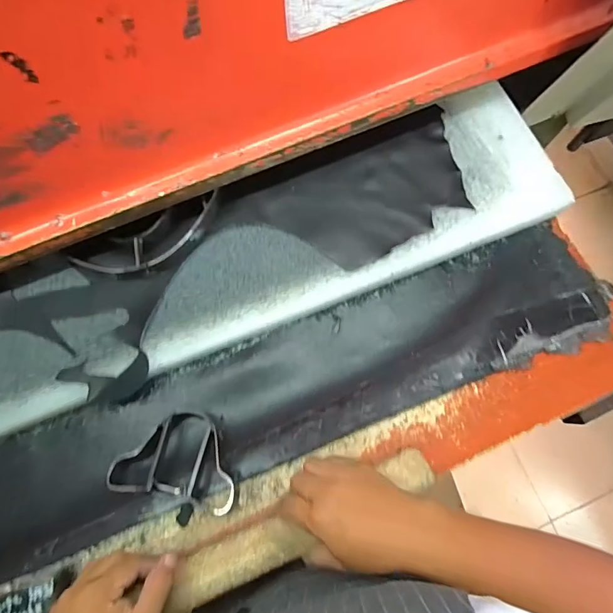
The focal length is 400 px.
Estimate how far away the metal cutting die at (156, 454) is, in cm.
41.7
